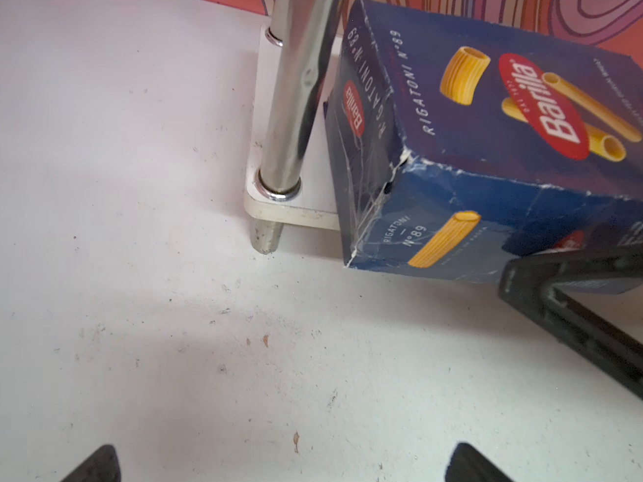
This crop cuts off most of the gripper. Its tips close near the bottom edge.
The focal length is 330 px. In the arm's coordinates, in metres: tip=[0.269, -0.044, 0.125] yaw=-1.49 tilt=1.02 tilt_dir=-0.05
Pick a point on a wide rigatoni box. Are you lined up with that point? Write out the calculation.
Wide rigatoni box: pixel (510, 144)
Where the gripper would land if lowered vertically: (238, 481)
Gap right in the image ≈ 0.104 m
Gap up in the image ≈ 0.123 m
Image right, in the arm's axes = (cos(yaw), sin(yaw)) = (cos(-1.49), sin(-1.49)) = (0.081, -0.997)
Image up, in the arm's axes = (-sin(yaw), cos(yaw)) = (0.997, 0.081)
Move = gap right · image right + gap up · image up = 0.104 · (0.081, -0.997) + 0.123 · (0.997, 0.081) = (0.131, -0.094) m
Target = tip + move = (0.269, -0.044) + (0.131, -0.094) = (0.400, -0.138) m
Distance to move = √(0.131² + (-0.094)²) = 0.161 m
Lined up (within 0.02 m)? 0.161 ≥ 0.02, so no
